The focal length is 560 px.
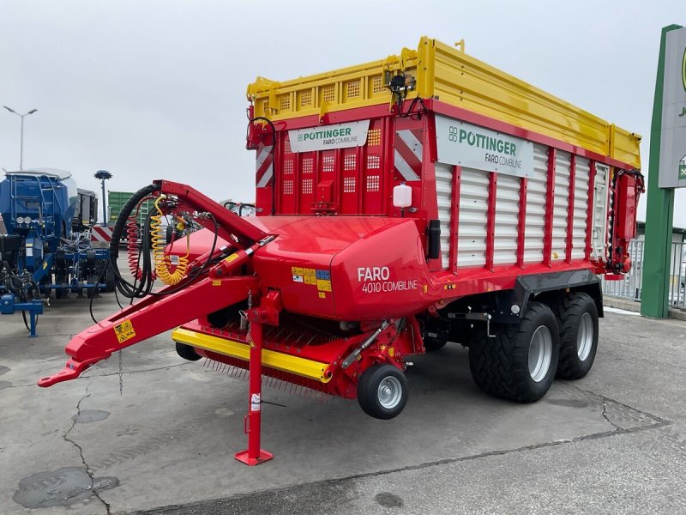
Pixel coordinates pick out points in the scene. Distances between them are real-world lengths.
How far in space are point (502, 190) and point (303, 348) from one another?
90.1 inches

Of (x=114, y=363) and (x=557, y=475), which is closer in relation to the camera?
(x=557, y=475)

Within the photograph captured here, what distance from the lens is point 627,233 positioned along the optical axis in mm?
7059

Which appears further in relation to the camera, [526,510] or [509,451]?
[509,451]

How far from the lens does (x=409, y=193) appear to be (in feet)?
12.7

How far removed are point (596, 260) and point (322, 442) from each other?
4.12 metres

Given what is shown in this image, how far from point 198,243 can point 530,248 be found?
119 inches

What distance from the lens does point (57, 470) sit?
3551 millimetres

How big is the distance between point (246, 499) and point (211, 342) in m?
1.40

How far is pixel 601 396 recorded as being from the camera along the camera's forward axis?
544 centimetres

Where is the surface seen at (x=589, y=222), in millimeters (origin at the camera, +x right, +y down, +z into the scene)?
(2743, -386, 6195)

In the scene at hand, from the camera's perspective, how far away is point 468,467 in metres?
3.70

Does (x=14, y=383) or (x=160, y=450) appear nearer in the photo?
(x=160, y=450)

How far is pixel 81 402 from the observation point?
481 cm

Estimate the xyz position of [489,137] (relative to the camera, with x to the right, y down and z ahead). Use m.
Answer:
(1.20, -0.99, 4.59)

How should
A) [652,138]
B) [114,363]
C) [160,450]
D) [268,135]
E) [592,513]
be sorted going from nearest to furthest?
[592,513]
[160,450]
[268,135]
[114,363]
[652,138]

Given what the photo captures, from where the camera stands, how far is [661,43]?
34.4 feet

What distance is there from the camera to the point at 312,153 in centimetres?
479

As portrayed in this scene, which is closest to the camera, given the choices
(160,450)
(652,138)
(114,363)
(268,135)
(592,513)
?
(592,513)

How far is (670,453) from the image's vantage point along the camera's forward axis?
404 cm

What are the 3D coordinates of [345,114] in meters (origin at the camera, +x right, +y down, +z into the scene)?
(0.02, -1.15, 4.49)

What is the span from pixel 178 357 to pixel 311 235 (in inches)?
134

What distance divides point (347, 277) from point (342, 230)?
62 cm
